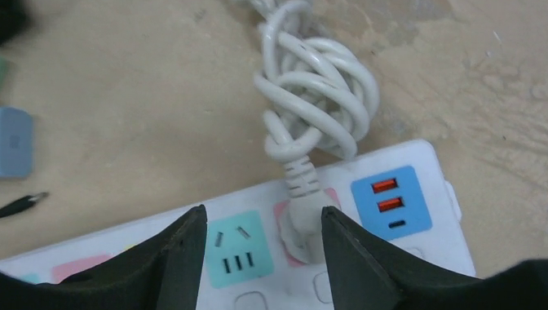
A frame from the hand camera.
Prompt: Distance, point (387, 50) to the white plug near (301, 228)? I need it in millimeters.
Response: That's roughly 130 mm.

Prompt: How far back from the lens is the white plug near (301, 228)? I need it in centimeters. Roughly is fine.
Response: Close to 16 cm.

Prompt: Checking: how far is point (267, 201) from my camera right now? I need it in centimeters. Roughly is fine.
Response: It's roughly 19 cm from the lens.

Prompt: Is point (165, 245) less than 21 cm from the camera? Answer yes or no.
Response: Yes

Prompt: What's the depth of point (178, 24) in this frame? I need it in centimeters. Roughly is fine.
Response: 23 cm or so.

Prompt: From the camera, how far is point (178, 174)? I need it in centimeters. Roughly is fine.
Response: Close to 22 cm.

